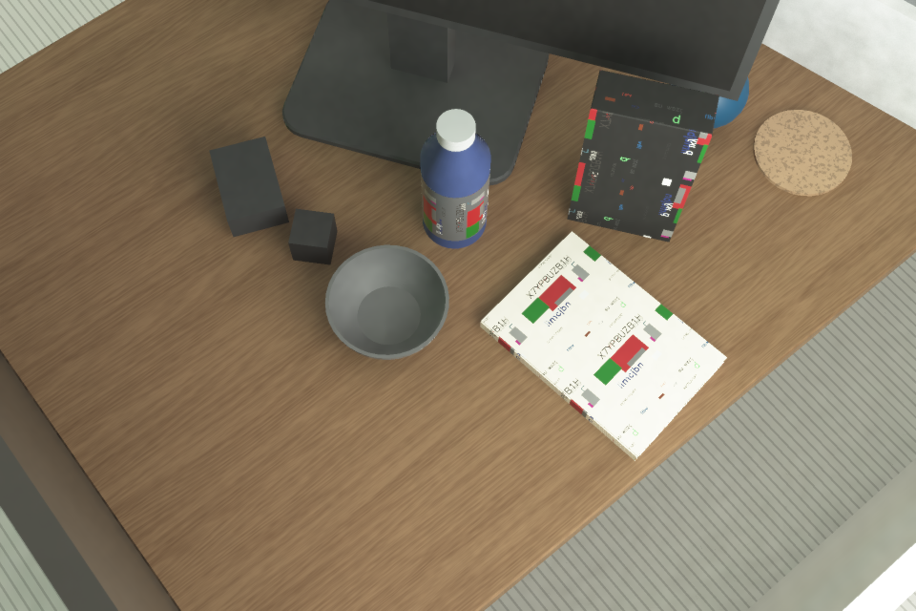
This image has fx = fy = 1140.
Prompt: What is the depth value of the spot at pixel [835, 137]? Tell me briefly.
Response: Its depth is about 1.041 m.

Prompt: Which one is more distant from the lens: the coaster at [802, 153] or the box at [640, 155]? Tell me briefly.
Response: The more distant is the coaster.

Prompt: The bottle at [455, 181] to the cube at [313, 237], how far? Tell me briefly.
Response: Around 0.144 m, point to point.

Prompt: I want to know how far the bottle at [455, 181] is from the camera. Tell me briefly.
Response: Depth: 0.894 m.

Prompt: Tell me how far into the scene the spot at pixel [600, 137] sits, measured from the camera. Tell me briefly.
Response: 0.879 m or so.

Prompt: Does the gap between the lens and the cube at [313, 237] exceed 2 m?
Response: no

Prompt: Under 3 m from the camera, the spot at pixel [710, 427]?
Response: yes

